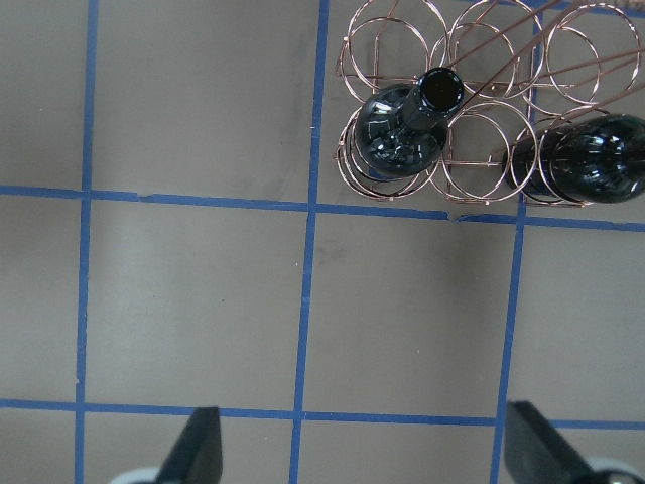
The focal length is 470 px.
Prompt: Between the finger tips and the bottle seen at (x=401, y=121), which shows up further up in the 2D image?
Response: the bottle seen at (x=401, y=121)

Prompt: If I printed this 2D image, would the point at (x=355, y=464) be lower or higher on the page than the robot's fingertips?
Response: lower

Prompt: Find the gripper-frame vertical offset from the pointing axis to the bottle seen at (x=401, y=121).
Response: 12.7 cm up

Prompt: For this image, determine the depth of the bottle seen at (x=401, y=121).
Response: 32.4 cm

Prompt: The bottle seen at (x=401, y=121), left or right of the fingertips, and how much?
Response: 4.1 cm right

